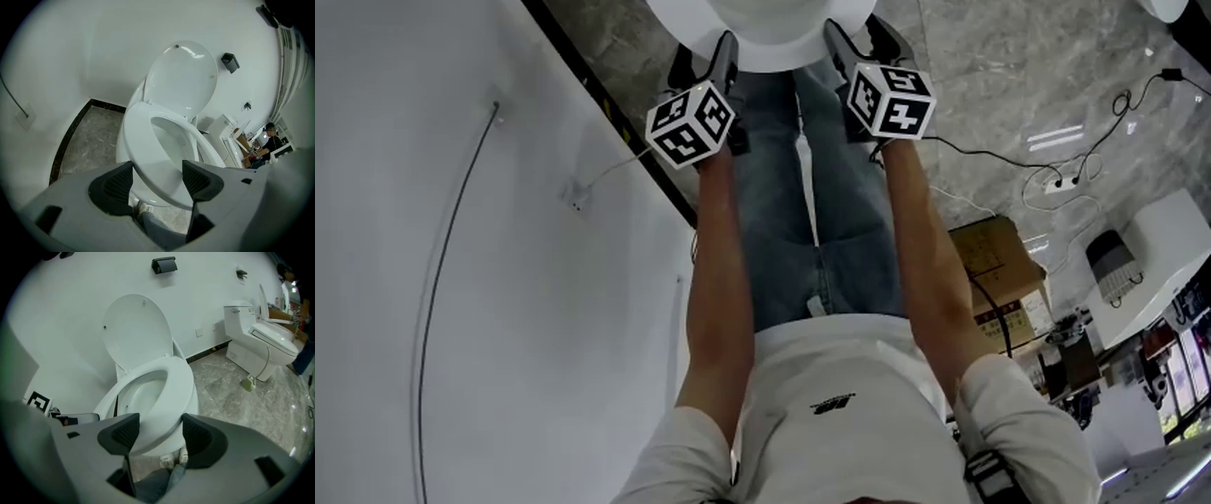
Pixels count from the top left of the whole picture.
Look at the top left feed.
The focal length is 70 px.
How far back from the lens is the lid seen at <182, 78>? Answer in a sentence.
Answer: It's 12.8 in away.
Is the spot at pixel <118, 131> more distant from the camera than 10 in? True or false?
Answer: True
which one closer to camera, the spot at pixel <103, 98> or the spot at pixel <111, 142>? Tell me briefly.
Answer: The spot at pixel <111, 142>.
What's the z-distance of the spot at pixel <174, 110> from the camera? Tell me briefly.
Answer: 16.5 in.
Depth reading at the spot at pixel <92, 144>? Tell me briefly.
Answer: 18.6 in or so.
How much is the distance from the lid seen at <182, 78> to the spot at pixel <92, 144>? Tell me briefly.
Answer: Roughly 29.9 in.
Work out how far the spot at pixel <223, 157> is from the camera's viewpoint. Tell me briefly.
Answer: Looks like 25.9 in.
